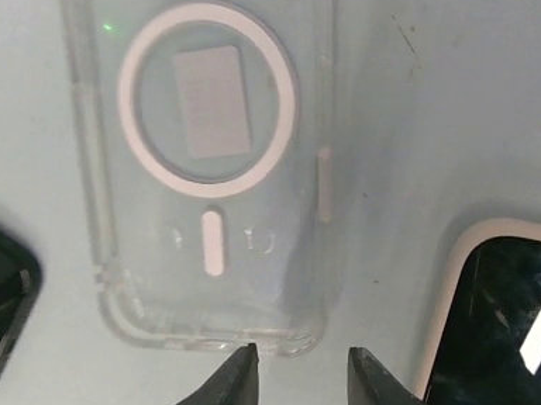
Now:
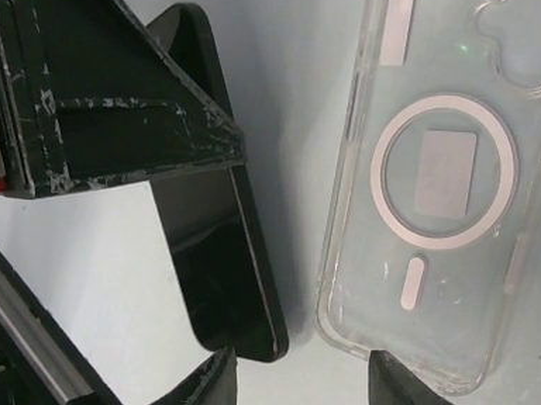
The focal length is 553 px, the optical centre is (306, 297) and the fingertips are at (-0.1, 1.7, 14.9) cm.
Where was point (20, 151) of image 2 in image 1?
out of view
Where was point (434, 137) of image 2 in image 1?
[187, 60]
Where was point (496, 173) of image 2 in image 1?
[272, 87]
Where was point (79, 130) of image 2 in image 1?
out of view
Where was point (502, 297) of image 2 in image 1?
[319, 228]
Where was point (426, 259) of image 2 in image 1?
[221, 210]
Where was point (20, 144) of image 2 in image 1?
out of view
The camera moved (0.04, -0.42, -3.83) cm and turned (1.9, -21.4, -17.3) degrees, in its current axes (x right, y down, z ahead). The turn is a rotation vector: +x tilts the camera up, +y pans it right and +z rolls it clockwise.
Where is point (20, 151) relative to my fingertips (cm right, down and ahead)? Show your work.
In image 1: out of view, so can't triangulate
Depth by eye ≈ 14.6 cm
Right of the camera = (x - centre x) * depth / focal length = (20 - 306) * 14.6 / 553 = -7.6 cm
Down from the camera = (y - centre y) * depth / focal length = (151 - 297) * 14.6 / 553 = -3.9 cm
From the fingertips = (right, down, depth) - fingertips = (-7.6, -3.9, 14.6) - (-0.1, 1.7, 14.9) = (-7.5, -5.6, -0.3) cm
Would closing now pinch that exact spot? no
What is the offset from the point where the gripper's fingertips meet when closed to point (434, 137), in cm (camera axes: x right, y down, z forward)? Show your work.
In image 1: (187, 60)
Lens distortion: small
Without the rotation = (187, 60) rotated by (-1.9, 21.4, 17.3) degrees = (467, 85)
Parallax in y = 85 - 137 = -52 px
Pixels from centre = 85 - 297 = -212 px
Depth = (focal length * move down - pixels from centre * move ahead) / parallax = (553 * (-0.42) - (-212) * (-3.83)) / (-52) = (-232.26 - 811.96) / (-52) = -1044.22 / (-52) = 20.1 cm
Right of the camera = (x - centre x) * depth / focal length = (434 - 306) * 20.1 / 553 = 4.7 cm
Down from the camera = (y - centre y) * depth / focal length = (137 - 297) * 20.1 / 553 = -5.8 cm
From the fingertips = (right, down, depth) - fingertips = (4.7, -5.8, 20.1) - (-0.1, 1.7, 14.9) = (4.8, -7.5, 5.2) cm
Would closing now pinch that exact spot? no
